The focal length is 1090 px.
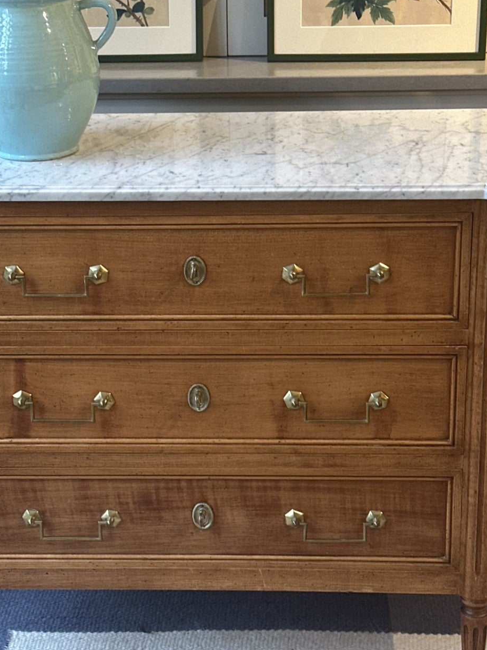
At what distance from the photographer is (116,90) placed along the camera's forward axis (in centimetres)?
218

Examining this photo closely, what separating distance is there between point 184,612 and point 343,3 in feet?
4.21

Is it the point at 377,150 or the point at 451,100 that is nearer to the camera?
the point at 377,150

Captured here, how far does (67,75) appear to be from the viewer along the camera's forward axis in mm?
1697

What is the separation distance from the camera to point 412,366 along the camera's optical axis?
1734 millimetres

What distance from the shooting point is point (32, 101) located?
5.52 feet

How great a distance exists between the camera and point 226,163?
5.67 ft

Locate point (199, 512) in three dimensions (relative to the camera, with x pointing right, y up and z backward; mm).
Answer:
(-73, -310, -1822)

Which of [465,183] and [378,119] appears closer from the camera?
[465,183]

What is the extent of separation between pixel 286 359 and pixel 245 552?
14.0 inches

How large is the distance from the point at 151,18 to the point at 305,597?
124 centimetres

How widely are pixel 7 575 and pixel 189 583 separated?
31cm

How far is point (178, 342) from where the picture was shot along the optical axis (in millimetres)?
1722

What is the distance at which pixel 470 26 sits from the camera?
2266 mm

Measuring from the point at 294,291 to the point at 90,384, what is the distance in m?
0.36

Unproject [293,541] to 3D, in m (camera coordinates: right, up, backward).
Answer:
(0.08, -0.36, -1.84)

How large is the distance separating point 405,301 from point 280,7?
86 cm

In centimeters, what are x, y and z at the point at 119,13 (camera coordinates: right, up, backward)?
(-26, 66, -228)

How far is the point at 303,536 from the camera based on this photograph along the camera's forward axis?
1.84 meters

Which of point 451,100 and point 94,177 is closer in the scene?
point 94,177

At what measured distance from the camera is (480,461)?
69.8 inches
